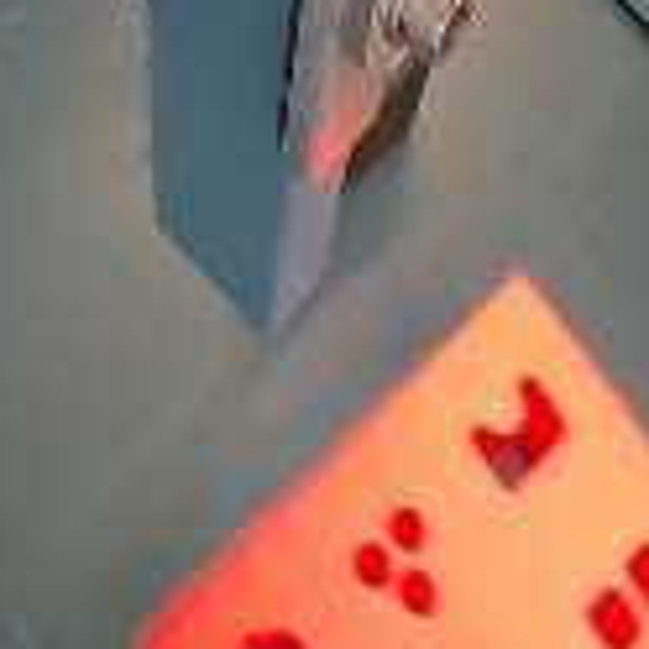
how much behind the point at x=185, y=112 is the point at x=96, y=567 roughly 23.3 centimetres
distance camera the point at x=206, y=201 roughly 18.0 centimetres
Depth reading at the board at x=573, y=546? roughly 39.0 centimetres
